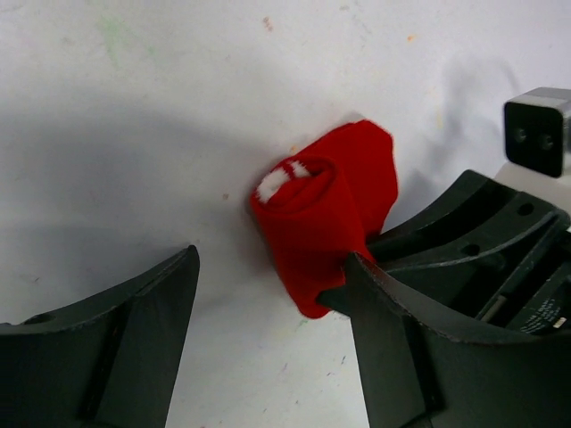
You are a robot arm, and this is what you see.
What is the distance between the camera and the socks @ <325, 214>? Answer in cm.
Answer: ~15.4 centimeters
depth from camera for the point at <458, 186>
Answer in cm.
Answer: ~21.2 centimeters
Could you estimate how far the point at <301, 326> is from the camera? Answer in cm.
Answer: ~21.8 centimeters
Judging by depth only, is the point at <48, 234> nearer to the viewer than the point at <533, 293>? Yes or no?
Answer: yes
Could you figure out which of the point at <16, 403> and the point at <65, 221> is farther away?
Answer: the point at <65, 221>
